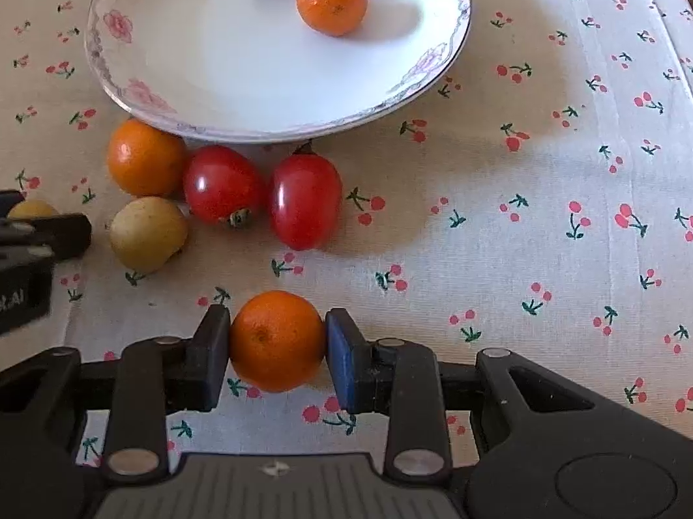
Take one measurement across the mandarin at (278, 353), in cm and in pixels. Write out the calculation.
True span ≈ 3.0 cm
Edge pixels: (278, 290), (278, 392)
Span in the image = 392 - 290 = 102 px
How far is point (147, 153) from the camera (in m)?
0.18
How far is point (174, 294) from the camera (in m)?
0.19
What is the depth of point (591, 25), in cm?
22.3
